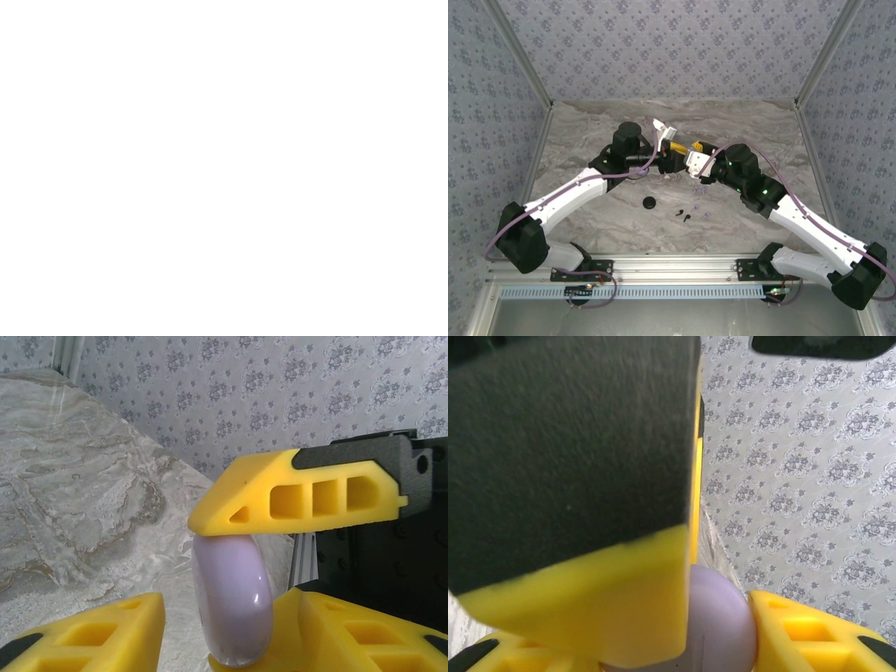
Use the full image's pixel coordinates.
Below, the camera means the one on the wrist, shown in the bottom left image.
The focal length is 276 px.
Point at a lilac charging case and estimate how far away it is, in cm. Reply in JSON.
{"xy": [232, 605], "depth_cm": 7.5}
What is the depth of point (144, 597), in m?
0.09
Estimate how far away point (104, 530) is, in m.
0.42
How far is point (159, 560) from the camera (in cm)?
43.7
